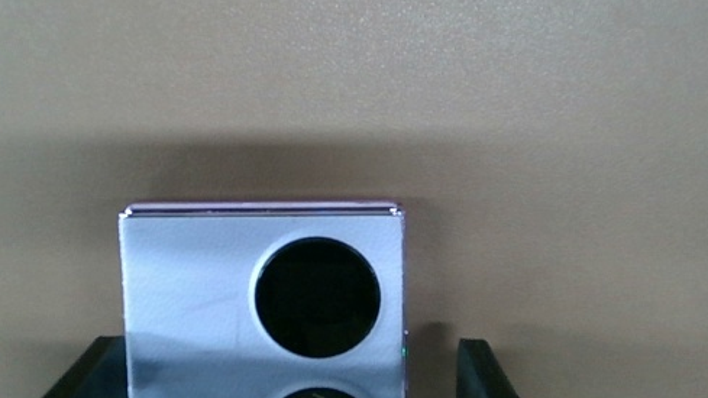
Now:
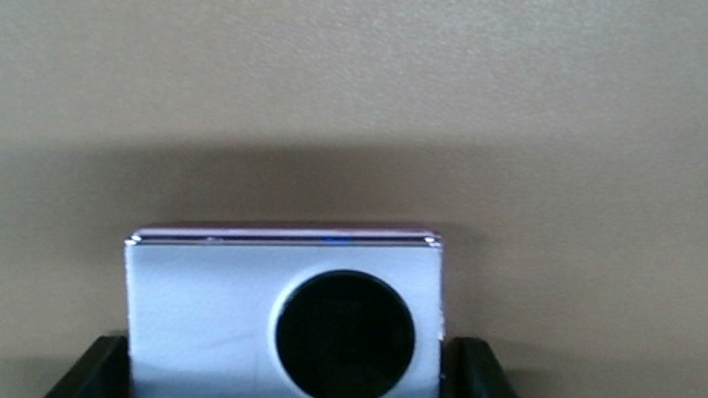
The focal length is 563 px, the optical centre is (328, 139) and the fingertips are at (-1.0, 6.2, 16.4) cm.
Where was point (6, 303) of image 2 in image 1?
[10, 285]
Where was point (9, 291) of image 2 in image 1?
[13, 272]
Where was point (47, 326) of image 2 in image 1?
[48, 308]
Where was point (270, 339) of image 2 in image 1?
[251, 300]
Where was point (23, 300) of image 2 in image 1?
[27, 282]
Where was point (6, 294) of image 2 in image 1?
[11, 275]
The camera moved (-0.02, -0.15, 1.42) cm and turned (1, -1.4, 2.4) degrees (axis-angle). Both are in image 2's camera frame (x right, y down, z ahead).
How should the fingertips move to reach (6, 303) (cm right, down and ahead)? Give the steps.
Same point in image 1: (10, 285)
Lens distortion: small
Without the rotation = (10, 285) rotated by (-1, 1.4, -2.4) degrees = (33, 306)
Shift in x = 33 - 6 = 27 px
Pixels from centre = 33 - 328 = -295 px
Depth = (focal length × move right - pixels from centre × move ahead) / shift = (563 × (-0.02) - (-295) × 1.42) / 27 = (-11.26 - (-418.9)) / 27 = 407.64 / 27 = 15.1 cm
Right of the camera = (x - centre x) × depth / focal length = (6 - 328) × 15.1 / 563 = -8.6 cm
Down from the camera = (y - centre y) × depth / focal length = (303 - 139) × 15.1 / 563 = 4.4 cm
Offset = (right, down, depth) - fingertips = (-8.6, 4.4, 15.1) - (-1.0, 6.2, 16.4) = (-7.6, -1.8, -1.3) cm
Is that point where the fingertips would close? no
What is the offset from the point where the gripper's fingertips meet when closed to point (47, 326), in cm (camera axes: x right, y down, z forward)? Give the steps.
Same point in image 1: (48, 308)
Lens distortion: small
Without the rotation = (48, 308) rotated by (-1, 1.4, -2.4) degrees = (71, 328)
Shift in x = 71 - 47 = 24 px
Pixels from centre = 71 - 328 = -257 px
Depth = (focal length × move right - pixels from centre × move ahead) / shift = (563 × (-0.02) - (-257) × 1.42) / 24 = (-11.26 - (-364.94)) / 24 = 353.68 / 24 = 14.7 cm
Right of the camera = (x - centre x) × depth / focal length = (47 - 328) × 14.7 / 563 = -7.3 cm
Down from the camera = (y - centre y) × depth / focal length = (326 - 139) × 14.7 / 563 = 4.9 cm
Offset = (right, down, depth) - fingertips = (-7.3, 4.9, 14.7) - (-1.0, 6.2, 16.4) = (-6.3, -1.3, -1.7) cm
Is that point where the fingertips would close? no
